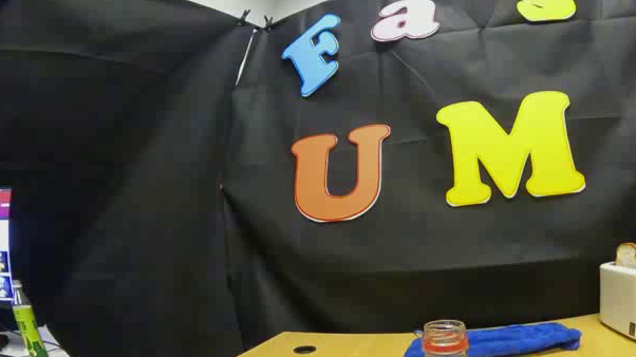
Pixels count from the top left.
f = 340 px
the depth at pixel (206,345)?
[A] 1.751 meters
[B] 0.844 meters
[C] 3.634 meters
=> B
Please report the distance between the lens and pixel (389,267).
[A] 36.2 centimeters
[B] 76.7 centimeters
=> B
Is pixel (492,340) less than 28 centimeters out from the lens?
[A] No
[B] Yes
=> A
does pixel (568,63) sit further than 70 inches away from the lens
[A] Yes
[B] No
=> B
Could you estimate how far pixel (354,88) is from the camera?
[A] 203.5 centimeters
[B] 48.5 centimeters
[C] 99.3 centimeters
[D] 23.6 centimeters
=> C
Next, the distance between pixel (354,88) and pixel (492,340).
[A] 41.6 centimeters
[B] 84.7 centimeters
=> B
